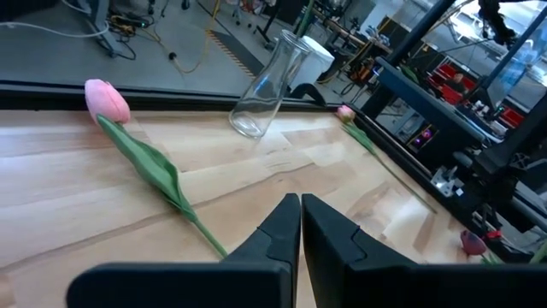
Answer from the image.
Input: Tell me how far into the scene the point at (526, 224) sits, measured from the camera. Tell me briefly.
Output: I'd say 80.6 cm.
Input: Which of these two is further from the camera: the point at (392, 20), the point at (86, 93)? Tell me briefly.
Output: My answer is the point at (392, 20).
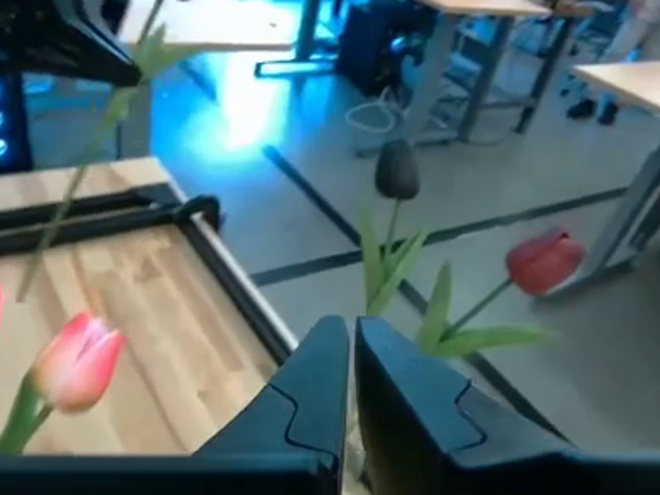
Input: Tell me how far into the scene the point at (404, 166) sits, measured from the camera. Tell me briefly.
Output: I'd say 41.0 cm.
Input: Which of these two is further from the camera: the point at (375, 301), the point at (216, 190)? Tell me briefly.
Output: My answer is the point at (216, 190).
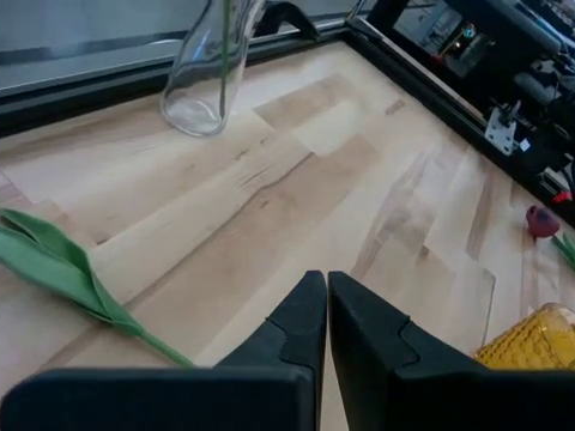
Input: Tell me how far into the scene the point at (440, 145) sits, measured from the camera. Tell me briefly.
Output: I'd say 55.8 cm.
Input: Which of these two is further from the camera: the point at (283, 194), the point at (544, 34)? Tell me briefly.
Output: My answer is the point at (544, 34).
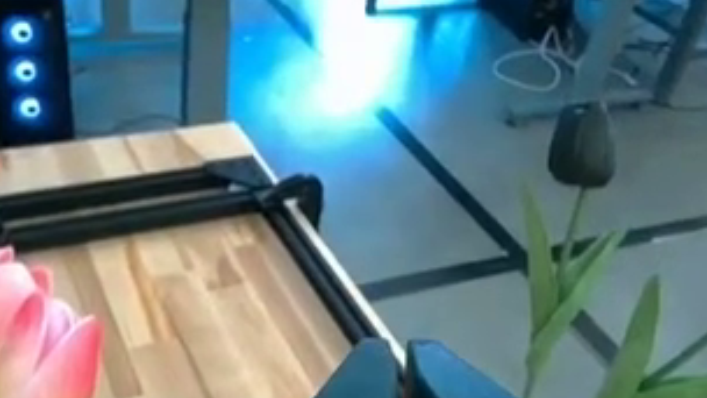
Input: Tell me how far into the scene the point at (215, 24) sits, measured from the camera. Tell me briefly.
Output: I'd say 177.7 cm.
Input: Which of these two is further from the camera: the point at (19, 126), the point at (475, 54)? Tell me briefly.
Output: My answer is the point at (475, 54).
